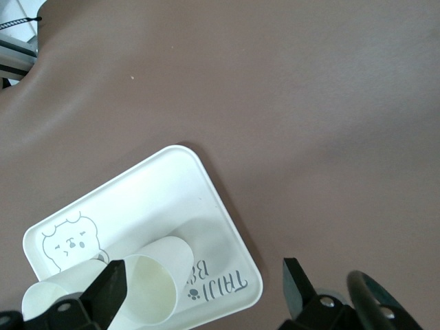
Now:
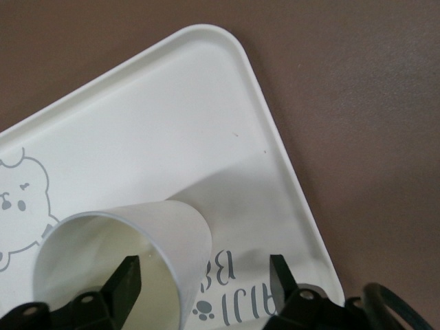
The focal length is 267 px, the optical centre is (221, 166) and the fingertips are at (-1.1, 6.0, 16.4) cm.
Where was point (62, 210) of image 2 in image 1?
[107, 245]
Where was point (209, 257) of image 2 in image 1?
[193, 264]
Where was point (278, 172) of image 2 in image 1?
[224, 217]
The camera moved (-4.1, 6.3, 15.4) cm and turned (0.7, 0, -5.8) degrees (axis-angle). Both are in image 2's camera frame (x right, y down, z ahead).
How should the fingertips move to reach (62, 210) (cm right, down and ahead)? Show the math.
In image 1: (107, 245)
Lens distortion: small
With the camera's turn undone = (107, 245) rotated by (-0.7, 0, 5.8) degrees = (99, 237)
Shift in x = 99 − 62 = 37 px
Pixels from centre = 99 − 221 = -122 px
Depth = (focal length × move right − pixels from centre × move ahead) / shift = (267 × (-4.1) − (-122) × 15.4) / 37 = (-1094.7 − (-1878.8)) / 37 = 784.1 / 37 = 21.2 cm
Right of the camera ≈ -12.8 cm
Down from the camera ≈ 3.6 cm
From the fingertips = (right, down, depth) − fingertips = (-12.8, 3.6, 21.2) − (-1.1, 6.0, 16.4) = (-11.7, -2.4, 4.8) cm
Is that point where the fingertips would close? no
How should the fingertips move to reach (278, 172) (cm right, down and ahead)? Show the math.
In image 1: (224, 217)
Lens distortion: small
With the camera's turn undone = (224, 217) rotated by (-0.7, 0, 5.8) degrees = (219, 220)
Shift in x = 219 − 278 = -59 px
Pixels from centre = 219 − 221 = -2 px
Depth = (focal length × move right − pixels from centre × move ahead) / shift = (267 × (-4.1) − (-2) × 15.4) / (-59) = (-1094.7 − (-30.8)) / (-59) = -1063.9 / (-59) = 18.0 cm
Right of the camera = (x − centre x) × depth / focal length = (278 − 221) × 18.0 / 267 = 3.8 cm
Down from the camera = (y − centre y) × depth / focal length = (172 − 166) × 18.0 / 267 = 0.4 cm
From the fingertips = (right, down, depth) − fingertips = (3.8, 0.4, 18.0) − (-1.1, 6.0, 16.4) = (4.9, -5.6, 1.6) cm
Is that point where the fingertips would close? no
